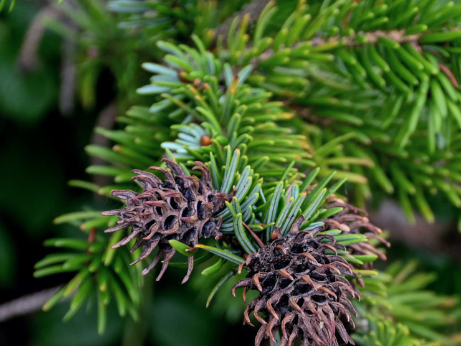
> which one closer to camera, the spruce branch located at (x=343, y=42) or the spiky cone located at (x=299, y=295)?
the spiky cone
